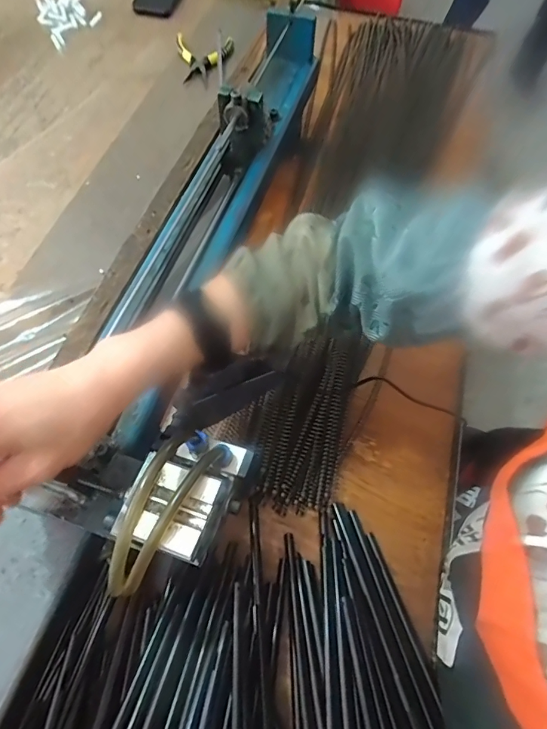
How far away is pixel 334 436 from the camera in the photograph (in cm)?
44.8

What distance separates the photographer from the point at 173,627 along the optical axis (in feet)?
1.16

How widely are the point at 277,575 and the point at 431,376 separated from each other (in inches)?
10.29

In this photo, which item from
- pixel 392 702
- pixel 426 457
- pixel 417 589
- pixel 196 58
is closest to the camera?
pixel 392 702

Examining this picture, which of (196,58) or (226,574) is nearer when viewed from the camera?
(226,574)

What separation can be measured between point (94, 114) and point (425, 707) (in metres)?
0.88

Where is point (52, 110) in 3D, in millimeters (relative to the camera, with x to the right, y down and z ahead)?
(-361, -417, 694)

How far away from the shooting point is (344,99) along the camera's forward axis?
78.7cm

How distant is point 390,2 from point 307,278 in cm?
270.7

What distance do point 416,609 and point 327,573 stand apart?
0.09 metres

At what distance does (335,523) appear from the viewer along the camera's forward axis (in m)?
0.41

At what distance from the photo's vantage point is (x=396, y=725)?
13.75 inches

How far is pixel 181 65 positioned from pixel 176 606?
87.5 centimetres

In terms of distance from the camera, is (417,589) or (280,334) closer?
(280,334)

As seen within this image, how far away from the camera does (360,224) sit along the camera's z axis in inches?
11.52

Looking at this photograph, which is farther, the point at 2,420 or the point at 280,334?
the point at 280,334

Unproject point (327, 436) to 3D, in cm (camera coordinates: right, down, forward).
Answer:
(5.7, 7.6, 44.4)

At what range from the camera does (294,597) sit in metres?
0.39

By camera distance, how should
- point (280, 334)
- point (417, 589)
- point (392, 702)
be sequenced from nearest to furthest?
point (280, 334), point (392, 702), point (417, 589)

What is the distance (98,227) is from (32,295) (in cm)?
13.0

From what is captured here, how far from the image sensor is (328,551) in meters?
0.40

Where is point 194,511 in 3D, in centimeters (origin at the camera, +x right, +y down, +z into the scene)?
(-5.0, 9.4, 27.1)

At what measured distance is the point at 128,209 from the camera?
1.951ft
